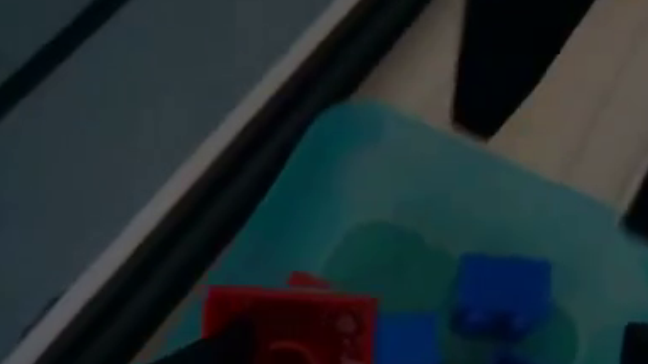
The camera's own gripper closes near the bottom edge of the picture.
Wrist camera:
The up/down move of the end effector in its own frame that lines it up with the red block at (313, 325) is 0.010m up.
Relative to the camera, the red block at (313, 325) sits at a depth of 0.099m.
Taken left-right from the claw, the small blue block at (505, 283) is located 0.025m to the right.
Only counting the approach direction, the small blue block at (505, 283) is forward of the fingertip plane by 0.078m.
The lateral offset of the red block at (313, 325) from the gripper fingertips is 0.026m to the left.
